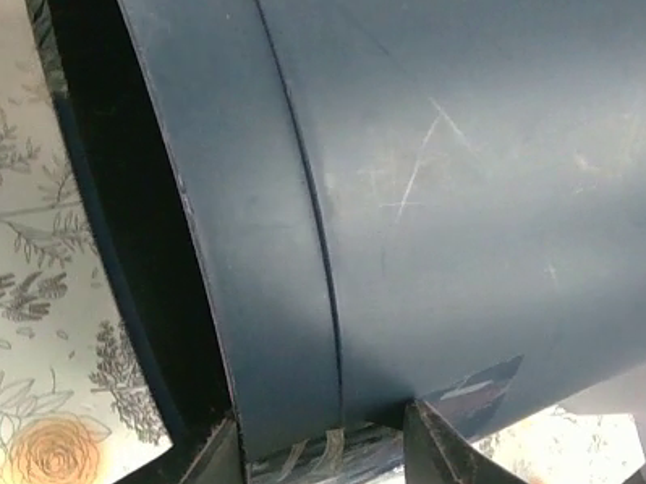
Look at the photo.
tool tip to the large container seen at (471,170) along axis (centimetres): 2
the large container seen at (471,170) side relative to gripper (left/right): right
